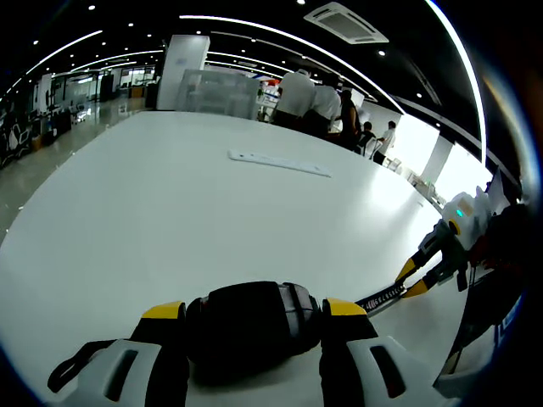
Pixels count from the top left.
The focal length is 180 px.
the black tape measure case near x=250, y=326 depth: 68 millimeters
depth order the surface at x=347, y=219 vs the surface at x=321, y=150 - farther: the surface at x=321, y=150
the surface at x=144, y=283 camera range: 136 millimeters
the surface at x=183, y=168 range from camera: 311 millimeters
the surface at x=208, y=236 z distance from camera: 206 millimeters
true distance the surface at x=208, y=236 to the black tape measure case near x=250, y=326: 152 millimeters
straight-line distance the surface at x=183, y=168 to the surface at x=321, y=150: 666 millimeters
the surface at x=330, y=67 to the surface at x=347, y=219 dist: 5809 millimeters
